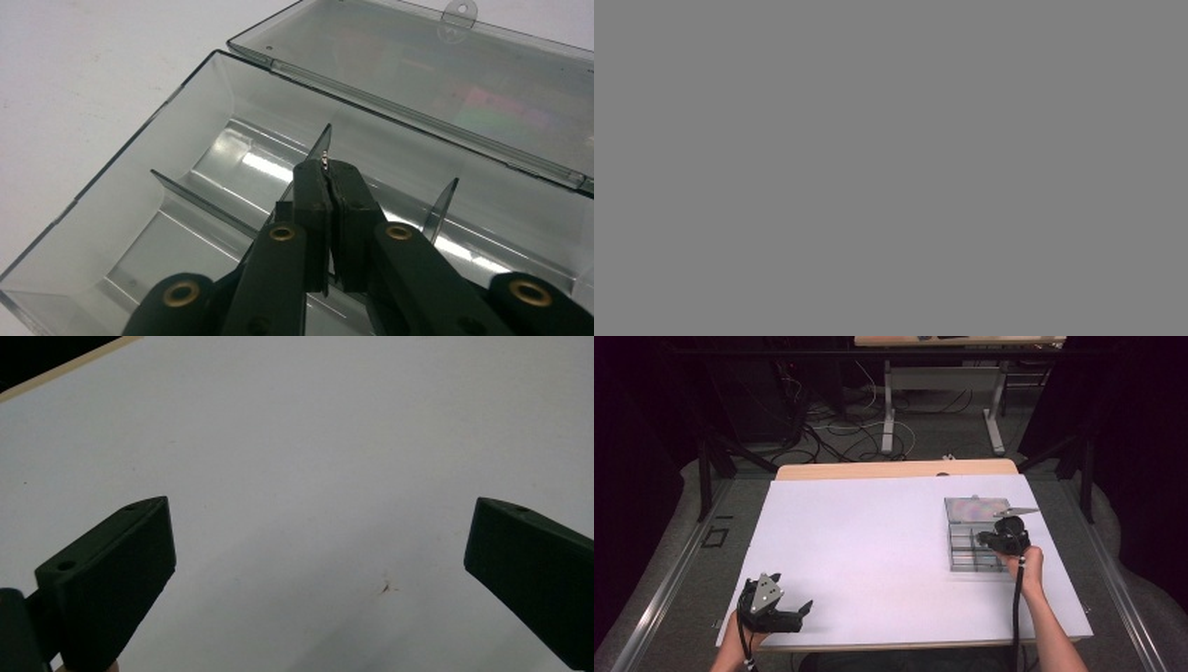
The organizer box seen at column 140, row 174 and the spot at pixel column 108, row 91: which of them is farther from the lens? The spot at pixel column 108, row 91
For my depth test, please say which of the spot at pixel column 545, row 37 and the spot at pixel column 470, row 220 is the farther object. The spot at pixel column 545, row 37
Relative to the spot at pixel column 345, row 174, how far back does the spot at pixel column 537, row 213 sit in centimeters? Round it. 4 cm
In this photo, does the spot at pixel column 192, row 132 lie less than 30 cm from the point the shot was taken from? Yes
